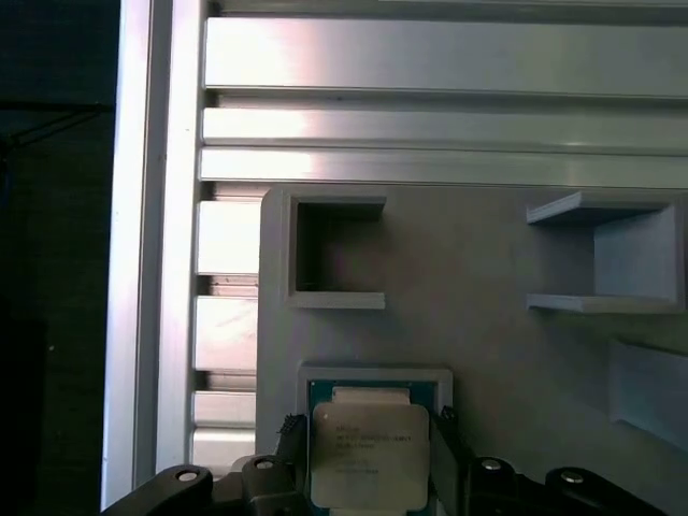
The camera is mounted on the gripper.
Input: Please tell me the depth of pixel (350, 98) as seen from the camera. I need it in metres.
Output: It's about 0.180 metres away.
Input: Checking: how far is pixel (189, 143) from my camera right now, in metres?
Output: 0.178 metres, roughly.
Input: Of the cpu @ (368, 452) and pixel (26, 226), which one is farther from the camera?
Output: Probably pixel (26, 226).
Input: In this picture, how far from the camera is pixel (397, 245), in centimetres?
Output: Pixel (397, 245) sits about 17.1 centimetres away.
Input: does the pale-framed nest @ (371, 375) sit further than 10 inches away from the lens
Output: no
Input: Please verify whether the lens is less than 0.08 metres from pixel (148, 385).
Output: no
